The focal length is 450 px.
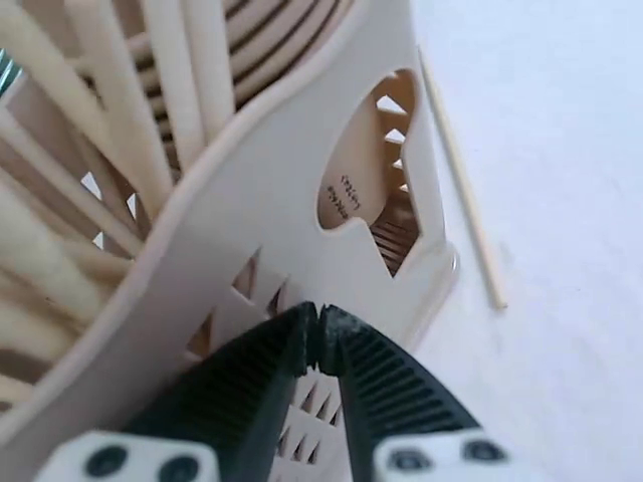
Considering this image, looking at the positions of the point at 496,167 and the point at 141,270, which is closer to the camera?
the point at 141,270

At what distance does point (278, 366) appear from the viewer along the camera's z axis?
0.104 metres

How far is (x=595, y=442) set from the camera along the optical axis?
0.560ft

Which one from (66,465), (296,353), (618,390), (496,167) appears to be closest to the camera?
(66,465)

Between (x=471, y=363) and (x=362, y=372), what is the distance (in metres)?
0.115

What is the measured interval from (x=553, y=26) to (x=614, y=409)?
22.7 cm

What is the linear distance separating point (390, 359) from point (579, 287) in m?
0.136

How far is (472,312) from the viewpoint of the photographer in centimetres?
21.1

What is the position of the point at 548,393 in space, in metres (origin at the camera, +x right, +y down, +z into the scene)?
(0.088, 0.062, 0.184)

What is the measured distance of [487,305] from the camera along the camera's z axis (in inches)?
8.27

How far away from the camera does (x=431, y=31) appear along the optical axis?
0.316 m

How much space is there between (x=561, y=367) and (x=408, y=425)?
0.132m

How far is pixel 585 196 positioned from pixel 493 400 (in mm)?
109

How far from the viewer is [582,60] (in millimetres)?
262

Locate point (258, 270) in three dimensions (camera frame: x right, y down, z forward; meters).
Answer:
(-0.019, 0.008, 0.121)

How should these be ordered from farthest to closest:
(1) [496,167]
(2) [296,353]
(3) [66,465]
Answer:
(1) [496,167]
(2) [296,353]
(3) [66,465]

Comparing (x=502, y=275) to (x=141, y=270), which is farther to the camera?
(x=502, y=275)

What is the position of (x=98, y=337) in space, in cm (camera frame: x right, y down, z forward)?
(-4.5, 1.9, 8.8)

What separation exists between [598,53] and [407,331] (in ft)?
0.648

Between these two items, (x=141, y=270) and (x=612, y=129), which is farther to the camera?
(x=612, y=129)

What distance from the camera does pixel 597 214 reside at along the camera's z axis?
8.46 inches

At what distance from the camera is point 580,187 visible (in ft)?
0.736

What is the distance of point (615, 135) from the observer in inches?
9.14
